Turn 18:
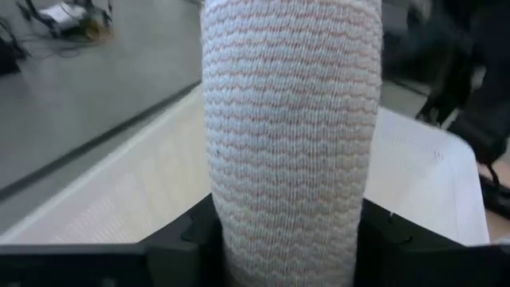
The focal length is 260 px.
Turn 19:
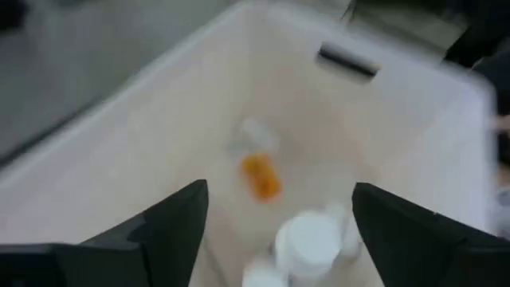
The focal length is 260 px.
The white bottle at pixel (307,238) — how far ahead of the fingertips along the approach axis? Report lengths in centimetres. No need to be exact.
10 centimeters

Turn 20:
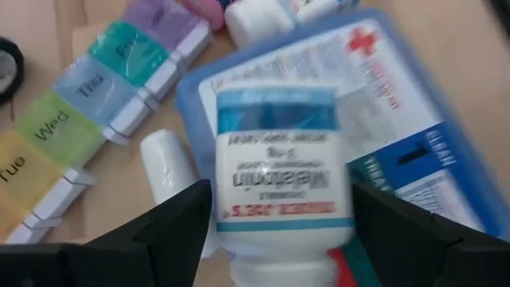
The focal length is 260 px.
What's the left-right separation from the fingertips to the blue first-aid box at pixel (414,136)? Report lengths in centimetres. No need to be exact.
7 centimeters right

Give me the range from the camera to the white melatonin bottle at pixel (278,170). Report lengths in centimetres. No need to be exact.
9 centimeters

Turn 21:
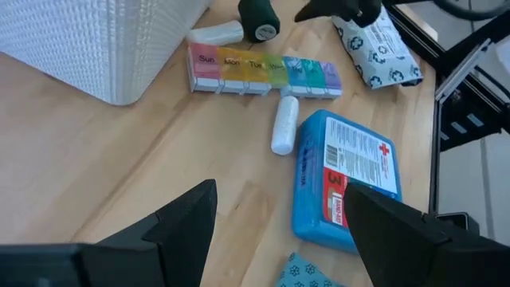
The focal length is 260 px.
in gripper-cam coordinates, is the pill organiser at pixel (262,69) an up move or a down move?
up

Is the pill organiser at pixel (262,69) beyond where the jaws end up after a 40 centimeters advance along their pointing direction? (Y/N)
N

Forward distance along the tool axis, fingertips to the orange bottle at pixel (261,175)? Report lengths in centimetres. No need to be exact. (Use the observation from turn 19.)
26 centimeters

